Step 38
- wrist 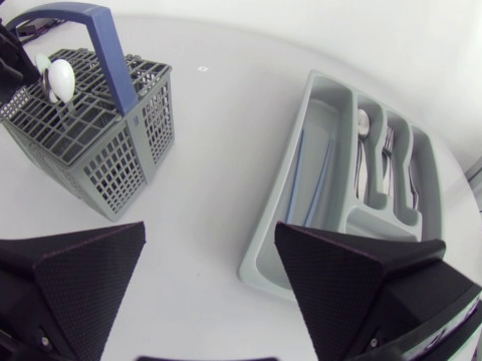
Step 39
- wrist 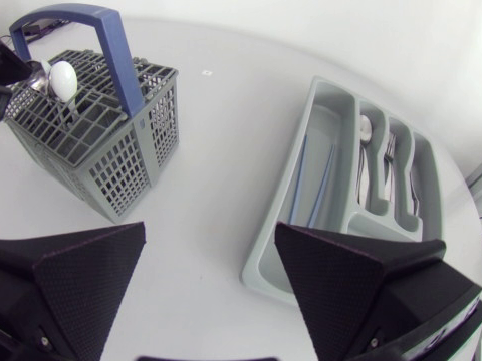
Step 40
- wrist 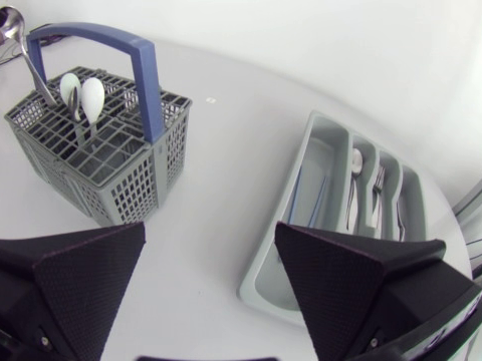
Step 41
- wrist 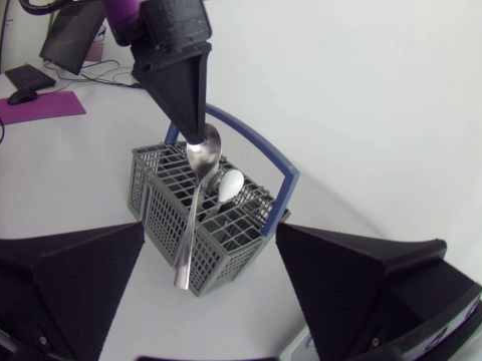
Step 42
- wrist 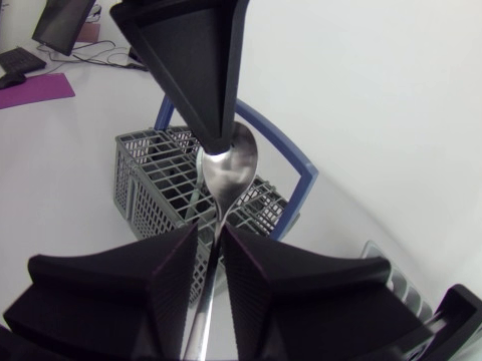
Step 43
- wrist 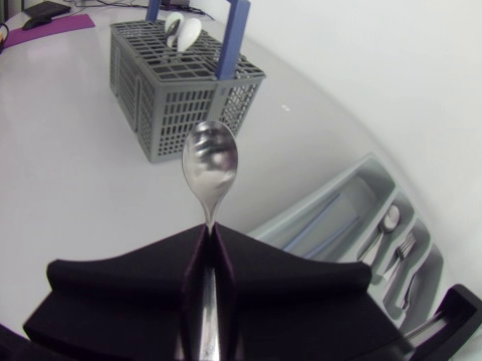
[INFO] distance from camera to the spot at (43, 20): 0.421 m
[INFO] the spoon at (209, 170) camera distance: 0.109 m
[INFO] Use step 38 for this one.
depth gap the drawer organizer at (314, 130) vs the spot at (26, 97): 0.199 m
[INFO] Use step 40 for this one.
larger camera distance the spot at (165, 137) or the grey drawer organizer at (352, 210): the grey drawer organizer at (352, 210)
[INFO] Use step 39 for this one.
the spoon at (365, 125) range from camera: 0.367 m
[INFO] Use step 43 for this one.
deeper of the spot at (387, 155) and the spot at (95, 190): the spot at (387, 155)
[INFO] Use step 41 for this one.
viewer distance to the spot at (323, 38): 0.640 m
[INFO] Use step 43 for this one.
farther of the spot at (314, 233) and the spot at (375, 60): the spot at (375, 60)
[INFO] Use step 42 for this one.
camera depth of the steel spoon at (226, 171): 0.109 m
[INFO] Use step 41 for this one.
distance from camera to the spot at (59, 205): 0.299 m
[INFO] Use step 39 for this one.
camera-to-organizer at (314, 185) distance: 0.306 m
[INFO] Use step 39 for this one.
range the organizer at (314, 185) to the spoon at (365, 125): 0.175 m
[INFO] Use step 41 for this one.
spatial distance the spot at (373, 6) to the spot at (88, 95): 1.085 m
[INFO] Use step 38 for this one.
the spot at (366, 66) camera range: 0.531 m
